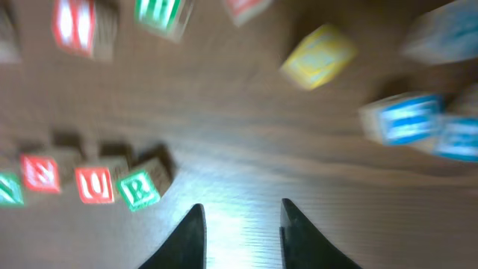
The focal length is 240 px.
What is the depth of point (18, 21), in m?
0.210
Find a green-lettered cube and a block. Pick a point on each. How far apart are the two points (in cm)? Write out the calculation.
Green-lettered cube: pixel (12, 194), depth: about 21.0 cm
Block: pixel (324, 52), depth: about 16.8 cm
Gap across the image: about 28.0 cm
Depth gap = 21.0 - 16.8 = 4.2 cm
Distance = sqrt(gap across the image^2 + depth gap^2) = sqrt(28.0^2 + 4.2^2) = 28.3 cm
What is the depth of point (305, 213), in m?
0.226
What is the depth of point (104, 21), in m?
0.187
